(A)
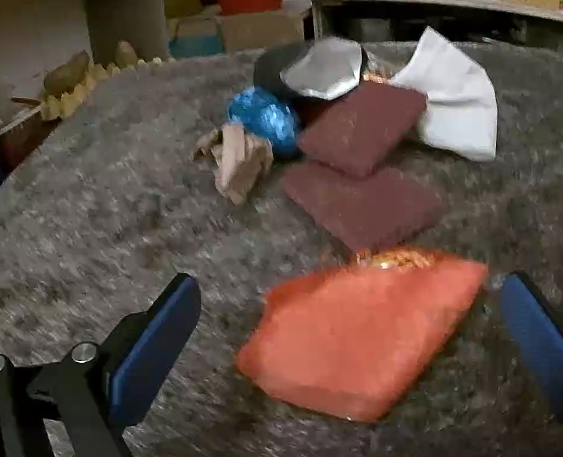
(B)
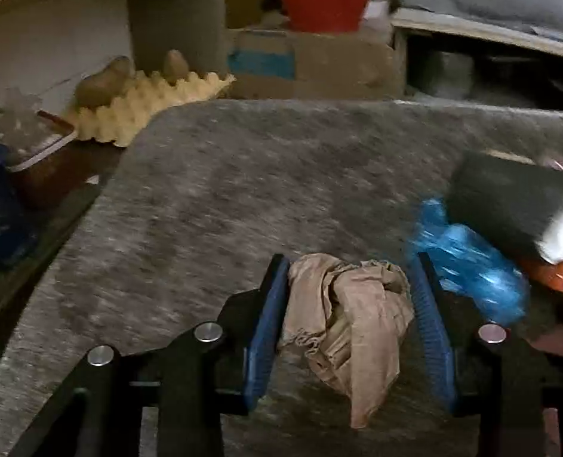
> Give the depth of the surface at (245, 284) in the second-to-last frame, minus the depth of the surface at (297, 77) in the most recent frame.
-499 mm.
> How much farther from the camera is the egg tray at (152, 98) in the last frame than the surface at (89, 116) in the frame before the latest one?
251 mm.
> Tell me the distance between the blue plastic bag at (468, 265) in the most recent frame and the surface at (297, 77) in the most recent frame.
Approximately 601 mm.
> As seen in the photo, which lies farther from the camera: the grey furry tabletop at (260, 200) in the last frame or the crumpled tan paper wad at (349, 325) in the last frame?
The grey furry tabletop.
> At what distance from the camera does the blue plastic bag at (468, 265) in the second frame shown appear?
Approximately 170 mm.
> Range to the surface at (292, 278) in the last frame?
Approximately 110 mm.
